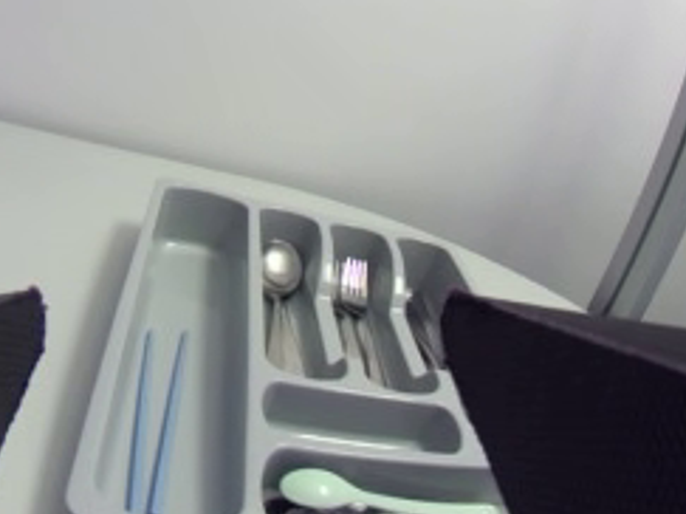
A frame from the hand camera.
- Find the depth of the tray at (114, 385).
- 13 inches
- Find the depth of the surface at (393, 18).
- 29 inches
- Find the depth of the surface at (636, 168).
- 37 inches
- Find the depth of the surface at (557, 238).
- 38 inches
